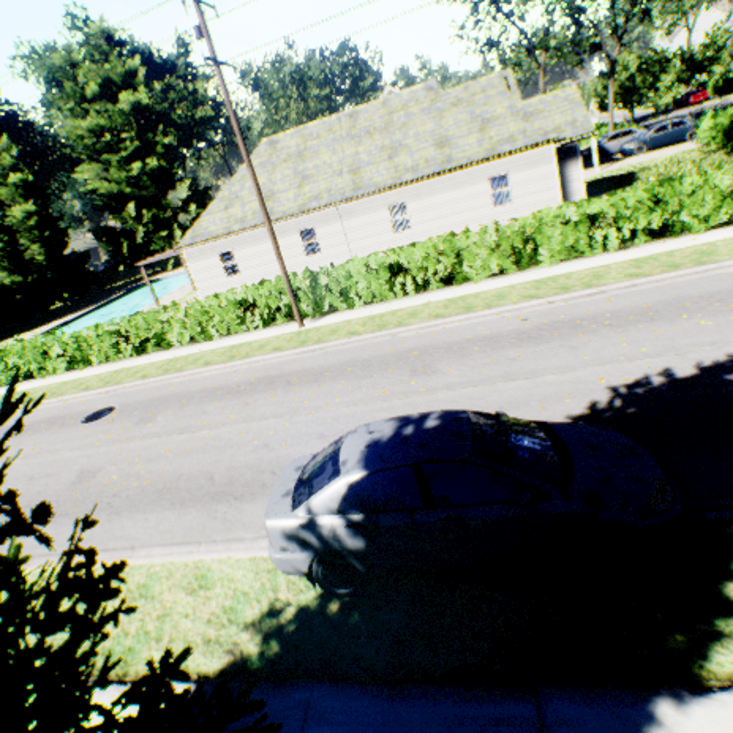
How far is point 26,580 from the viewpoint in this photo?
4.01 m

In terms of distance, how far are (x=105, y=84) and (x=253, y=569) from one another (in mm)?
56363

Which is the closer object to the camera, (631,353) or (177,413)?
(631,353)

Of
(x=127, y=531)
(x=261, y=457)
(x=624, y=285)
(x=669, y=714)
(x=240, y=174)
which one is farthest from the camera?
(x=240, y=174)

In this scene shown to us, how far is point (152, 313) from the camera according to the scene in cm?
1997

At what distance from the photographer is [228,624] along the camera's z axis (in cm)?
649

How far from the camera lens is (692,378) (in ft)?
30.1

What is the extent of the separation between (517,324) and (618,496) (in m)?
8.34

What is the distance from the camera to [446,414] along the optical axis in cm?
691

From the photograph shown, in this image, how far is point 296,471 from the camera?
7.31 metres

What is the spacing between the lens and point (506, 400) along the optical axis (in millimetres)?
10078

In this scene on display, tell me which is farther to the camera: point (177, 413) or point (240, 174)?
point (240, 174)

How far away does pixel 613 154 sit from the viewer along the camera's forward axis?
39762 mm

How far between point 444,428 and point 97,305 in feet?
144

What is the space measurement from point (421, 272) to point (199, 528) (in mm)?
11954

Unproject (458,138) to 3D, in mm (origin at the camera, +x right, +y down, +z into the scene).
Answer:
(4537, -11414, 25229)

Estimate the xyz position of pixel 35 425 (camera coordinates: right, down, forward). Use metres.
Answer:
(-11.23, 2.00, 16.36)

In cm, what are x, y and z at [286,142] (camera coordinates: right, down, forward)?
(-480, -1333, 2931)

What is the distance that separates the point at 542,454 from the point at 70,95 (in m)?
59.9

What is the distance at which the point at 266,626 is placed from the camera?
6329 mm

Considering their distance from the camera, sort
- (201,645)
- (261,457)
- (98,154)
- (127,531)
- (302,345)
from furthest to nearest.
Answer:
(98,154)
(302,345)
(261,457)
(127,531)
(201,645)

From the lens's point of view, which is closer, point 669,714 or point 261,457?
point 669,714

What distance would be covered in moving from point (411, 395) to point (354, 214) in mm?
17404
